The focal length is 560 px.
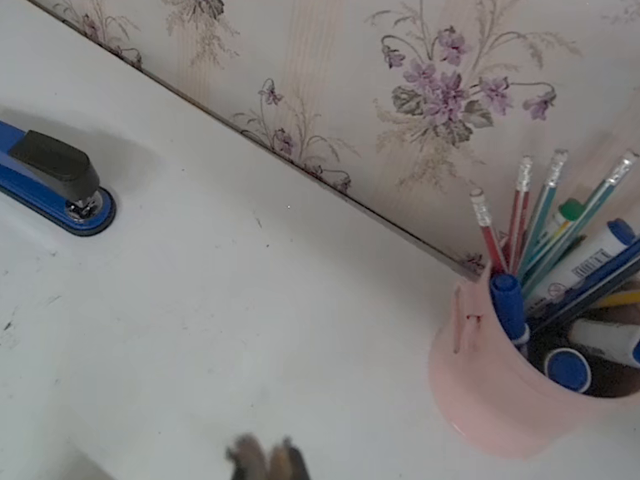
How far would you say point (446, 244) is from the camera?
47.6 cm

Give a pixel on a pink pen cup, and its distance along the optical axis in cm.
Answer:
(530, 393), 31.5 cm

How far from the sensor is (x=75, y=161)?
1.265ft

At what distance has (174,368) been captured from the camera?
38.6 centimetres

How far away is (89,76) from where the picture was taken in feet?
1.618

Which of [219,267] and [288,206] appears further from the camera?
[288,206]

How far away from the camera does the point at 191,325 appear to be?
40.2cm

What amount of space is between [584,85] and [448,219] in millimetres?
151

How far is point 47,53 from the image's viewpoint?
19.64 inches

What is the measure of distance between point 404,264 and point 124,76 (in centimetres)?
30.0

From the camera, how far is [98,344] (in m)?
0.384

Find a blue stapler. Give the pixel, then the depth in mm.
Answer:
(28, 170), 388 mm

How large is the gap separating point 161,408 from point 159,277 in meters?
0.087

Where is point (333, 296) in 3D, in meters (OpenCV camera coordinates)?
(0.008, 0.037, 0.429)

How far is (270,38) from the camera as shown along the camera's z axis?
0.422 metres

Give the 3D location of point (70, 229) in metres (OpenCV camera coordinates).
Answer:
(-0.192, -0.008, 0.415)

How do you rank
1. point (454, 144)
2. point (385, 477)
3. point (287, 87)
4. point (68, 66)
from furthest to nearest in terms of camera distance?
point (68, 66) → point (287, 87) → point (454, 144) → point (385, 477)

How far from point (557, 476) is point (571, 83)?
230 mm
